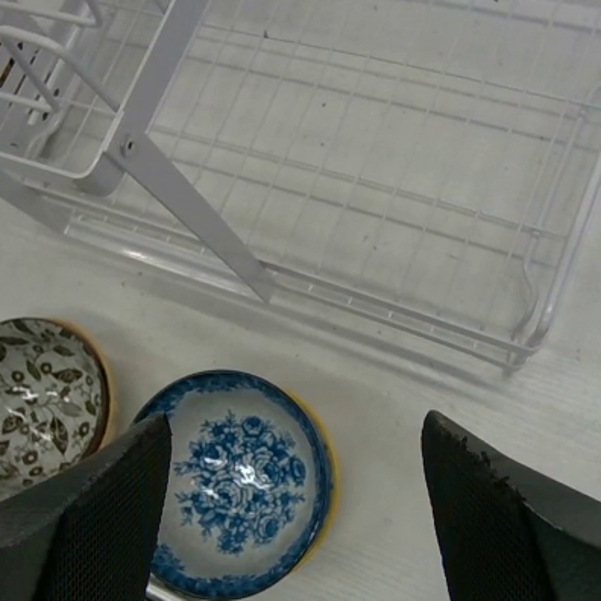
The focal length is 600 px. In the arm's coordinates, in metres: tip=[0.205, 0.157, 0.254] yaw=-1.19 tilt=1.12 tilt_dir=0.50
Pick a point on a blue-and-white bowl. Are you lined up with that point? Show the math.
Blue-and-white bowl: at (251, 481)
Going straight down, the gripper lands at: (389, 452)
Gap right in the image ≈ -0.079 m
Gap up in the image ≈ -0.018 m
Image right, in the arm's axes = (cos(yaw), sin(yaw)) = (cos(-1.19), sin(-1.19)) = (0.372, -0.928)
Image up, in the arm's axes = (-sin(yaw), cos(yaw)) = (0.928, 0.372)
Move = gap right × image right + gap up × image up = -0.079 × (0.372, -0.928) + (-0.018) × (0.928, 0.372) = (-0.046, 0.067) m
Target = tip + move = (0.205, 0.157) + (-0.046, 0.067) = (0.159, 0.224) m
Distance to move = √((-0.046)² + 0.067²) = 0.081 m
Lined up (within 0.02 m)? 0.081 ≥ 0.02, so no
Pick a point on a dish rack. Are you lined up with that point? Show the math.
Dish rack: at (375, 144)
Going straight down, the gripper lands at: (389, 452)
Gap right in the image ≈ -0.002 m
Gap up in the image ≈ 0.218 m
Image right, in the arm's axes = (cos(yaw), sin(yaw)) = (cos(-1.19), sin(-1.19)) = (0.372, -0.928)
Image up, in the arm's axes = (-sin(yaw), cos(yaw)) = (0.928, 0.372)
Move = gap right × image right + gap up × image up = -0.002 × (0.372, -0.928) + 0.218 × (0.928, 0.372) = (0.202, 0.083) m
Target = tip + move = (0.205, 0.157) + (0.202, 0.083) = (0.407, 0.240) m
Distance to move = √(0.202² + 0.083²) = 0.218 m
Lined up (within 0.02 m)? 0.218 ≥ 0.02, so no
